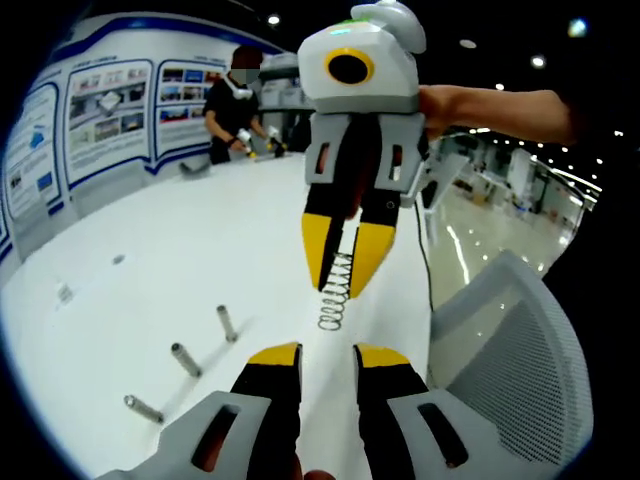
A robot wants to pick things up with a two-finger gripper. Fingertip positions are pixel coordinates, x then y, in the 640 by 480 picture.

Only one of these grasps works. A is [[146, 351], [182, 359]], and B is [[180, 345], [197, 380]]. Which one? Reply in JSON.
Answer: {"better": "B", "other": "finger_hits_object"}

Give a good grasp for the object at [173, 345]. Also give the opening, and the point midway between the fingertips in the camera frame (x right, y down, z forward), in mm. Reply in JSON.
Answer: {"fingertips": [[177, 373], [198, 353]], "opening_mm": 36, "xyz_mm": [-140, 123, 161]}

